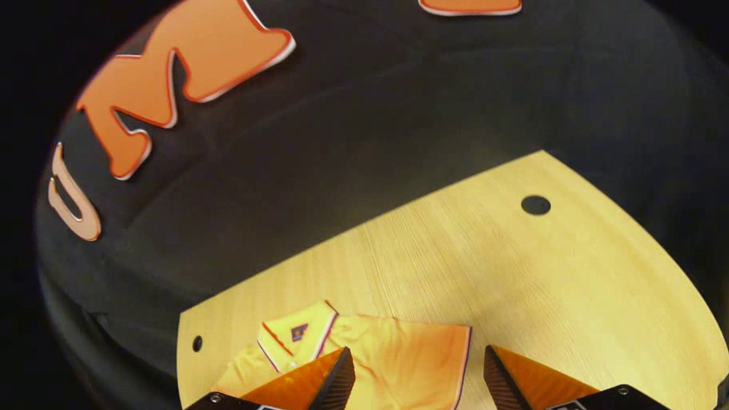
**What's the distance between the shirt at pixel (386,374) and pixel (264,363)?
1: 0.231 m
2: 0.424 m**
1: 0.231 m

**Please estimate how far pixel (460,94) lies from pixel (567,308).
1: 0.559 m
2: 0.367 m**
2: 0.367 m

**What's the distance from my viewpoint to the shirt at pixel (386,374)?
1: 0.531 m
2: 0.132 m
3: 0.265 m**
3: 0.265 m

